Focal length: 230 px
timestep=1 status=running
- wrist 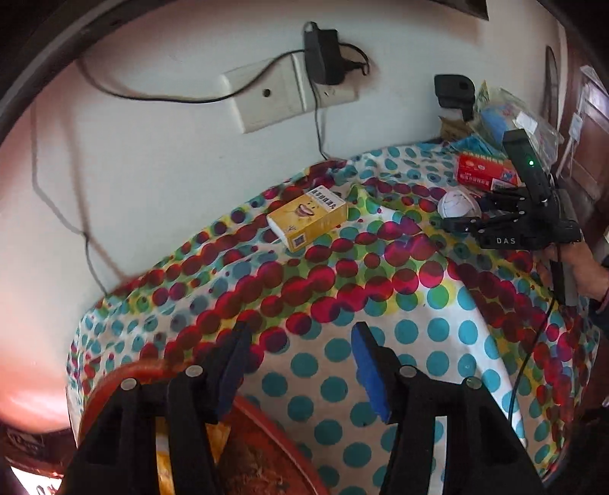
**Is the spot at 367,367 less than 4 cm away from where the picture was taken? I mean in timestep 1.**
no

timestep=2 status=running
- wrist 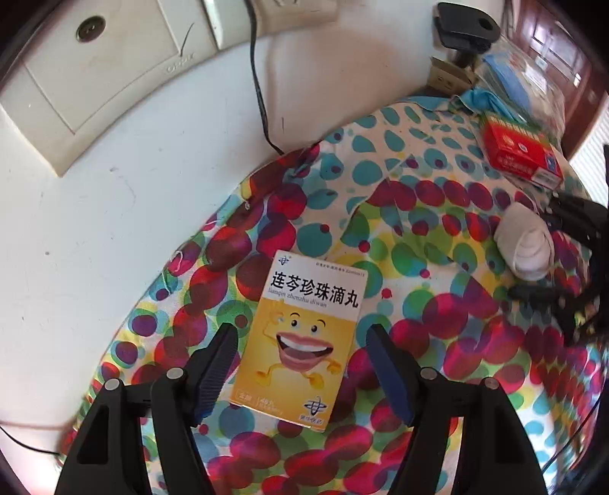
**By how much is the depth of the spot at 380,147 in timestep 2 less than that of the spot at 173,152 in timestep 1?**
4.2 cm

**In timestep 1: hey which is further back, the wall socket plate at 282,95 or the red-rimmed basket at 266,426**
the wall socket plate

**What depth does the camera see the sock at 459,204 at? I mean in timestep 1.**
approx. 22.7 cm

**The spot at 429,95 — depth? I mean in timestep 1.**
approx. 31.6 cm

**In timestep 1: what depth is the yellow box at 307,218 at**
approx. 26.9 cm

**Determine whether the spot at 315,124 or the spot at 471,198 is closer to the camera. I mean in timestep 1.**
the spot at 471,198

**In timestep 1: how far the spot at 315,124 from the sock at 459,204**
approx. 21.7 cm

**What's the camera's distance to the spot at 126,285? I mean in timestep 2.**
approx. 11.9 cm

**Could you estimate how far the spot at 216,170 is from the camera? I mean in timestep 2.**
approx. 12.5 cm

